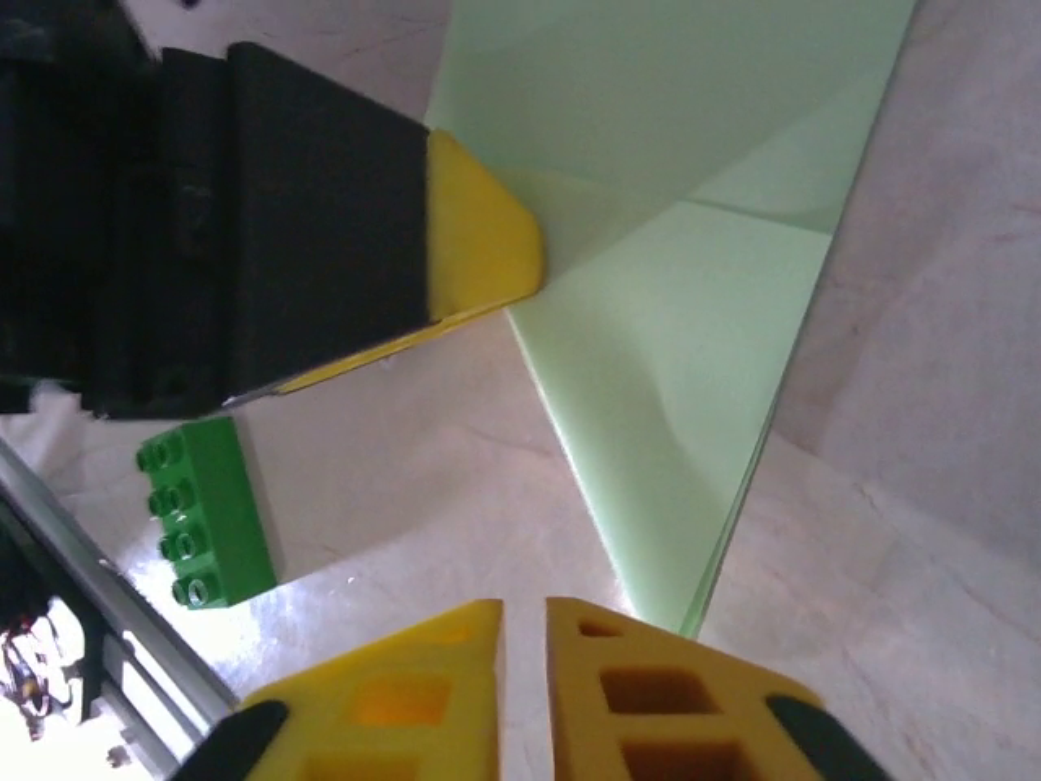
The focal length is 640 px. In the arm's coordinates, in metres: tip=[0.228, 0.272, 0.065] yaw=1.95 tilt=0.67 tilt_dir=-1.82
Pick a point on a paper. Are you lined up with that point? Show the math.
Paper: at (680, 139)
Where the gripper would land, going straight down: (660, 534)
Gap right in the image ~ 0.006 m
Gap up in the image ~ 0.082 m
Image right, in the arm's axes = (cos(yaw), sin(yaw)) = (cos(1.95), sin(1.95)) = (-0.370, 0.929)
Image up, in the arm's axes = (-sin(yaw), cos(yaw)) = (-0.929, -0.370)
Move = gap right * image right + gap up * image up = 0.006 * (-0.370, 0.929) + 0.082 * (-0.929, -0.370) = (-0.078, -0.025) m
Target = tip + move = (0.228, 0.272) + (-0.078, -0.025) = (0.150, 0.247) m
Length of the move = sqrt((-0.078)**2 + (-0.025)**2) = 0.082 m
Lined up (within 0.02 m)? 0.082 >= 0.02, so no
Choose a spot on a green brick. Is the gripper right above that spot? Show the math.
Green brick: at (200, 500)
Where the gripper would land, going straight down: (660, 534)
Gap right in the image ~ -0.154 m
Gap up in the image ~ -0.009 m, ignoring height (the point only appears above the landing spot because of the viewpoint)
Image right, in the arm's axes = (cos(yaw), sin(yaw)) = (cos(1.95), sin(1.95)) = (-0.370, 0.929)
Image up, in the arm's axes = (-sin(yaw), cos(yaw)) = (-0.929, -0.370)
Move = gap right * image right + gap up * image up = -0.154 * (-0.370, 0.929) + (-0.009) * (-0.929, -0.370) = (0.065, -0.140) m
Target = tip + move = (0.228, 0.272) + (0.065, -0.140) = (0.293, 0.132) m
Length of the move = sqrt(0.065**2 + (-0.140)**2) = 0.154 m
Lined up (within 0.02 m)? 0.154 >= 0.02, so no
